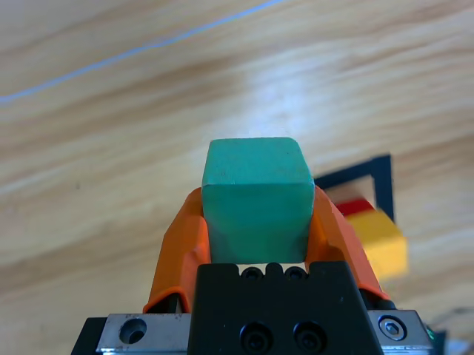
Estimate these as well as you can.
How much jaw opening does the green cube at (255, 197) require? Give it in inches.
1.6 in
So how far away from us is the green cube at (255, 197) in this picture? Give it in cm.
10.9 cm
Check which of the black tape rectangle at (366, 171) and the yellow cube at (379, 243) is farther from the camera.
the black tape rectangle
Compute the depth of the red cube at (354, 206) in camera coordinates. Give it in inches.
11.2 in
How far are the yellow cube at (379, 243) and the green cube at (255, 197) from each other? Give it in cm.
15.9 cm
